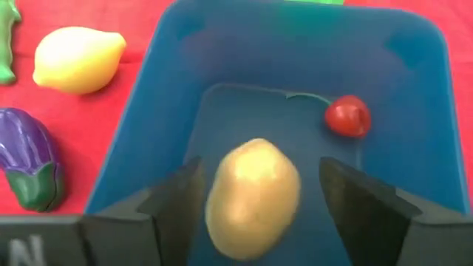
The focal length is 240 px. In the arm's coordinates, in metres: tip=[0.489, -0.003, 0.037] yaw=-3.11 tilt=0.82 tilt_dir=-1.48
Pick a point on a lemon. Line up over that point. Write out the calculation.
Lemon: at (77, 60)
Spot straight below the gripper: (258, 173)
Error right in the picture ≈ -0.114 m
Error up in the picture ≈ 0.079 m
Picture right, in the arm's axes = (cos(yaw), sin(yaw)) = (cos(-3.11), sin(-3.11)) = (-1.000, -0.032)
Picture up, in the arm's axes = (-sin(yaw), cos(yaw)) = (0.032, -1.000)
Move = error right × picture right + error up × picture up = -0.114 × (-1.000, -0.032) + 0.079 × (0.032, -1.000) = (0.117, -0.075) m
Target = tip + move = (0.489, -0.003) + (0.117, -0.075) = (0.606, -0.078) m
Length of the move = √(0.117² + (-0.075)²) = 0.139 m
Lined up before the move (within 0.02 m)? 0.139 ≥ 0.02, so no
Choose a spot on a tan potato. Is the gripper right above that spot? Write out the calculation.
Tan potato: at (252, 196)
Spot straight below the gripper: (258, 173)
Error right in the picture ≈ -0.002 m
Error up in the picture ≈ -0.010 m
Picture right, in the arm's axes = (cos(yaw), sin(yaw)) = (cos(-3.11), sin(-3.11)) = (-1.000, -0.032)
Picture up, in the arm's axes = (-sin(yaw), cos(yaw)) = (0.032, -1.000)
Move = error right × picture right + error up × picture up = -0.002 × (-1.000, -0.032) + (-0.010) × (0.032, -1.000) = (0.002, 0.010) m
Target = tip + move = (0.489, -0.003) + (0.002, 0.010) = (0.491, 0.007) m
Length of the move = √(0.002² + 0.010²) = 0.010 m
Lined up (within 0.02 m)? 0.010 < 0.02, so yes
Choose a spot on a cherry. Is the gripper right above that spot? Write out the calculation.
Cherry: at (347, 117)
Spot straight below the gripper: (258, 173)
Error right in the picture ≈ 0.055 m
Error up in the picture ≈ 0.039 m
Picture right, in the arm's axes = (cos(yaw), sin(yaw)) = (cos(-3.11), sin(-3.11)) = (-1.000, -0.032)
Picture up, in the arm's axes = (-sin(yaw), cos(yaw)) = (0.032, -1.000)
Move = error right × picture right + error up × picture up = 0.055 × (-1.000, -0.032) + 0.039 × (0.032, -1.000) = (-0.054, -0.041) m
Target = tip + move = (0.489, -0.003) + (-0.054, -0.041) = (0.435, -0.044) m
Length of the move = √((-0.054)² + (-0.041)²) = 0.068 m
Lined up (within 0.02 m)? 0.068 ≥ 0.02, so no
